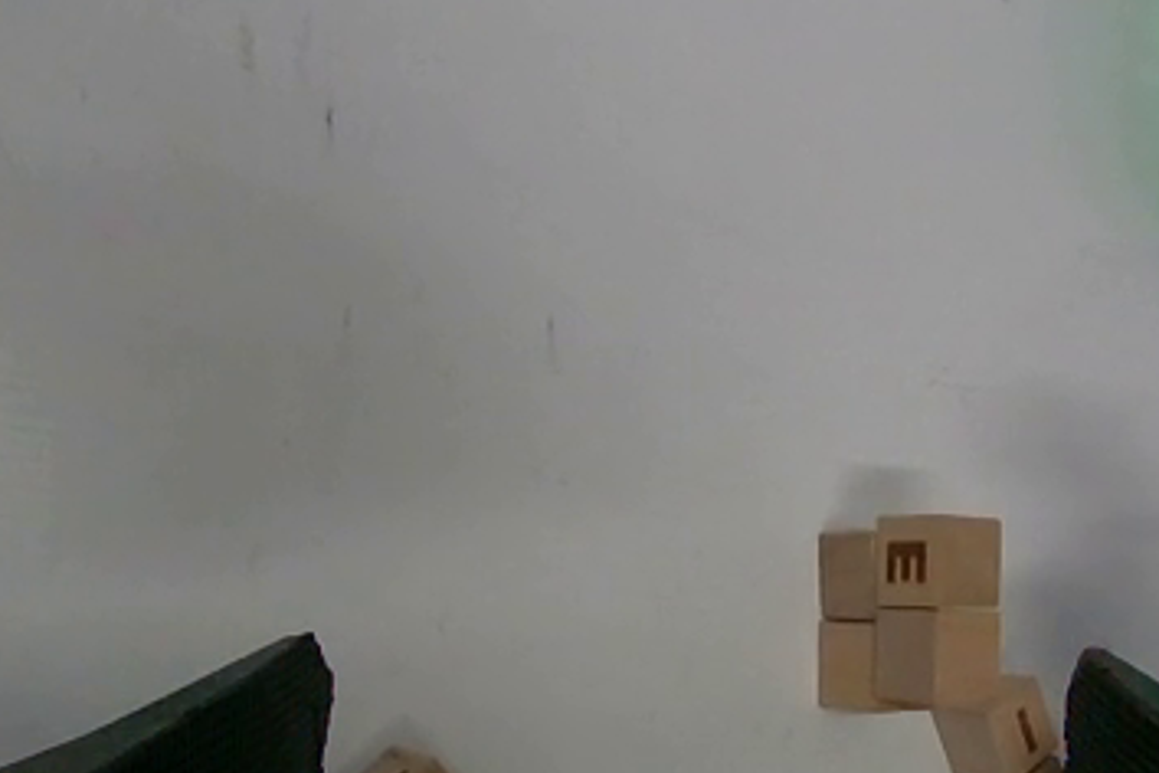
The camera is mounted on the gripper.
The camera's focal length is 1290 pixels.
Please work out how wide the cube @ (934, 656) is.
0.040 meters.
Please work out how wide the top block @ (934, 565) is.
0.041 meters.
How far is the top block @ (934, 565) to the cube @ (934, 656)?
0.029 meters.
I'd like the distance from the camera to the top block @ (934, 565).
0.408 meters.
